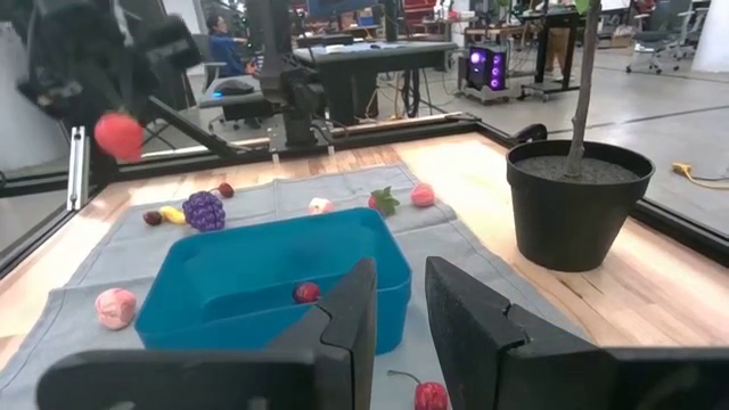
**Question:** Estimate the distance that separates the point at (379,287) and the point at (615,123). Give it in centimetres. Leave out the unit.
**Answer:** 401.3

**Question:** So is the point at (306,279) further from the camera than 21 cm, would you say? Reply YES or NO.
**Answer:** YES

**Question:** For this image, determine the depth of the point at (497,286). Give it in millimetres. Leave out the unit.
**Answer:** 339

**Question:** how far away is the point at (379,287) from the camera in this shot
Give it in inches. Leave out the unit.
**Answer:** 13.7

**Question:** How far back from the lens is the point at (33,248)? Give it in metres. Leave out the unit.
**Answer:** 0.475

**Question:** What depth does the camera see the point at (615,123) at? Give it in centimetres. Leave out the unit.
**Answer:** 347.6

